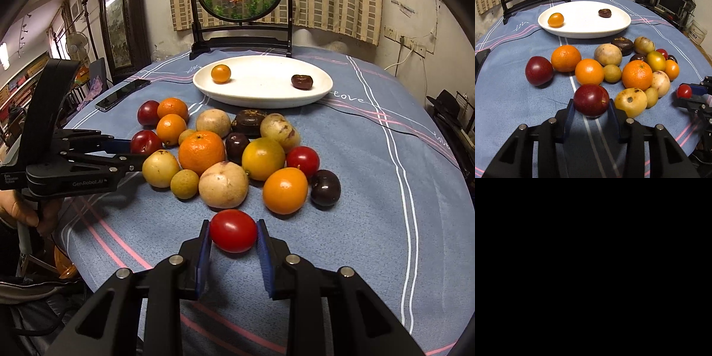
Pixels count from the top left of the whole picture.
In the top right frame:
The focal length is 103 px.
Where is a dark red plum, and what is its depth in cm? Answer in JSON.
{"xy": [591, 98], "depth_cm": 9.7}
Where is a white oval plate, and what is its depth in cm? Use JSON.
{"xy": [584, 34], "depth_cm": 17.7}
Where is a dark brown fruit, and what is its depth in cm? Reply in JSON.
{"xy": [604, 13], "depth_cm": 27.1}
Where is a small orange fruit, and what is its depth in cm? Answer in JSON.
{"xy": [555, 19], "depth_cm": 21.6}
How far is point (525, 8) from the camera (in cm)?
38.7
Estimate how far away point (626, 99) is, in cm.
10.2
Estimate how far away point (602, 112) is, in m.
0.103
